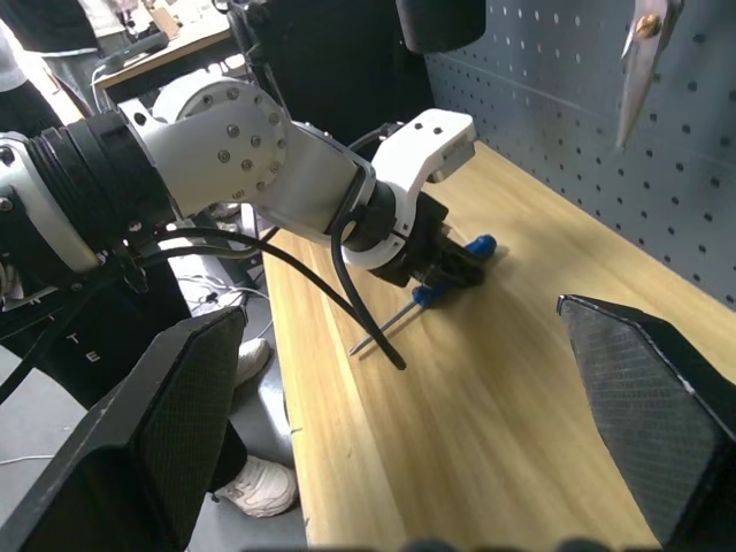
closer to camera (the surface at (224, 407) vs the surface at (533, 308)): surface at (224, 407)
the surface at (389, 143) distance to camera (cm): 31
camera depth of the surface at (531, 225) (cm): 41
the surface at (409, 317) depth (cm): 37
